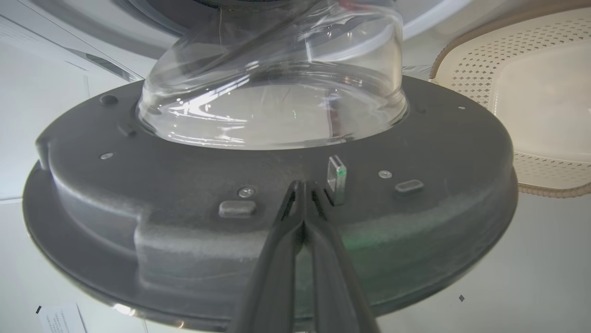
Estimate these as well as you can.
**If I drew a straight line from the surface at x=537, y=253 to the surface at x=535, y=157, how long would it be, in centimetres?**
15.4

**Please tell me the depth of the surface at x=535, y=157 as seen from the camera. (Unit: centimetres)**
33.4

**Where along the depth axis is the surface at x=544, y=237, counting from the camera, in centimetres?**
33.1

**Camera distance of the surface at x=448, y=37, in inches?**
11.5

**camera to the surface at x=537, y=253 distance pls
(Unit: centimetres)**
34.0

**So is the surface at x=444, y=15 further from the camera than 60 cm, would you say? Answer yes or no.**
No

